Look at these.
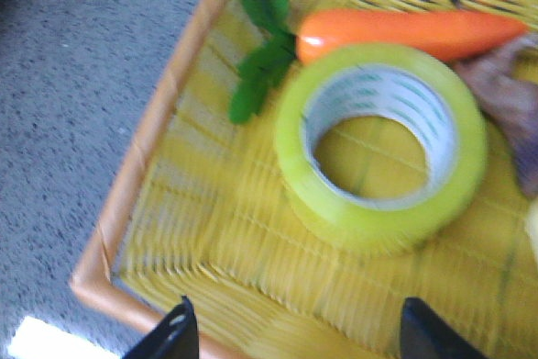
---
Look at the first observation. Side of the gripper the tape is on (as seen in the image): right
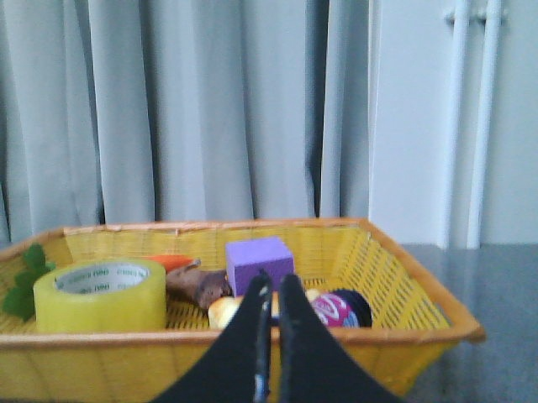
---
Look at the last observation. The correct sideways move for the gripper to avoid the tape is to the right.
